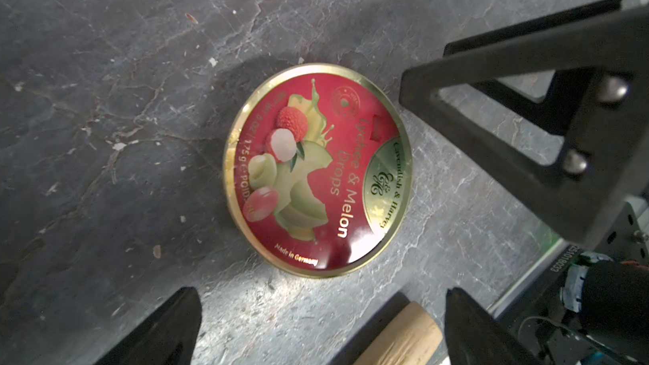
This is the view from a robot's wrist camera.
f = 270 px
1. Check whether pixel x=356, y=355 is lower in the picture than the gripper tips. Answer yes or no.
yes
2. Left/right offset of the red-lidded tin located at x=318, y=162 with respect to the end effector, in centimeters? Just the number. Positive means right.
+0.1
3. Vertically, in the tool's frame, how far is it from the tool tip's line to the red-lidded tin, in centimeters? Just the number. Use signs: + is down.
-2.5
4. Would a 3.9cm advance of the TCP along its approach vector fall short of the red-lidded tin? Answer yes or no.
yes
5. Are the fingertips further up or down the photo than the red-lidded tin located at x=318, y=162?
down
